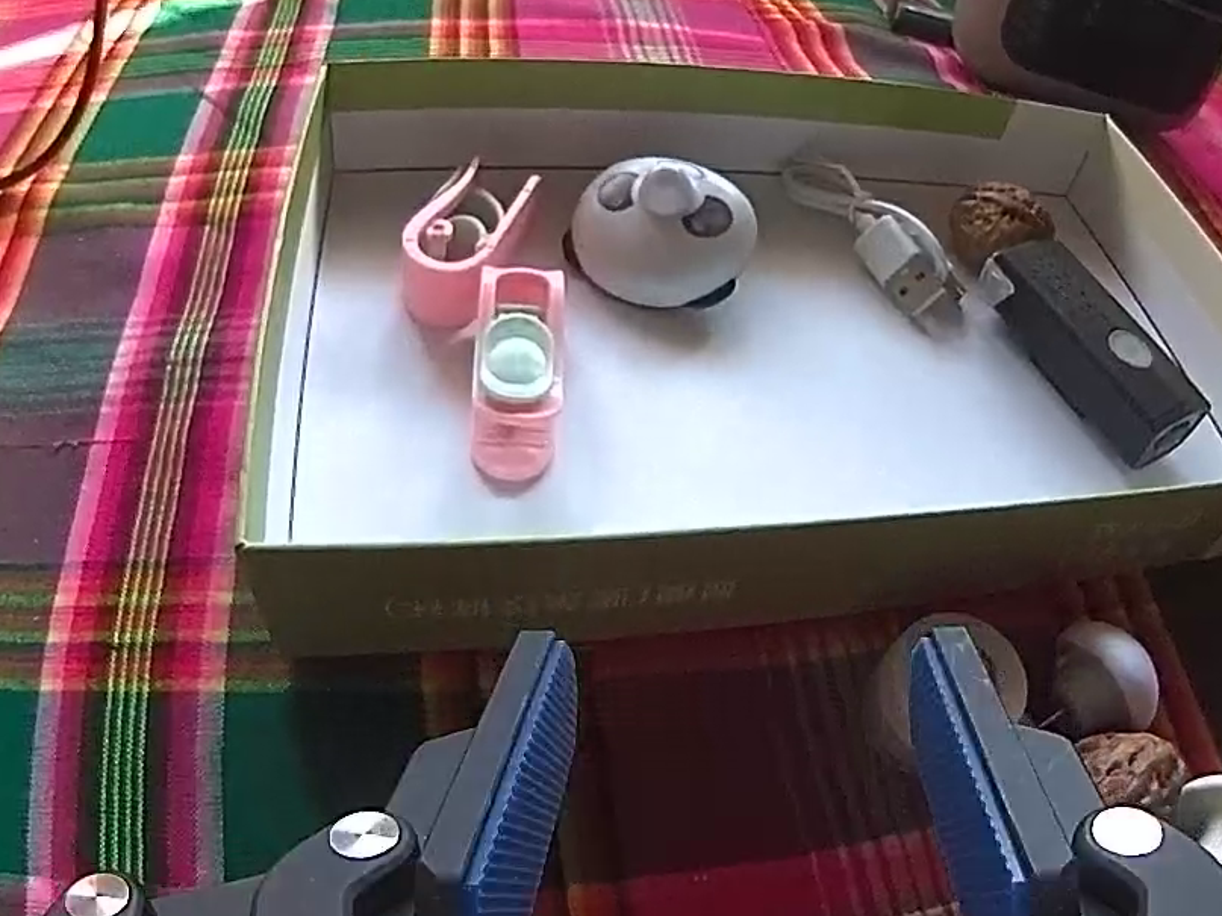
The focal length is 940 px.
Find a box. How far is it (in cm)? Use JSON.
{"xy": [768, 456], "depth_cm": 20.0}
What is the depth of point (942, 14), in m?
0.37
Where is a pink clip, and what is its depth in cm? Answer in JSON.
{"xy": [456, 236], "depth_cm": 21.0}
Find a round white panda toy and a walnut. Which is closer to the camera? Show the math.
Round white panda toy: at (659, 230), depth ≈ 21.5 cm
Walnut: at (995, 217), depth ≈ 24.7 cm
Comparison: 21.5 < 24.7
Closer to the camera: round white panda toy
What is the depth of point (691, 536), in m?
0.14
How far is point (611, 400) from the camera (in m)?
0.20
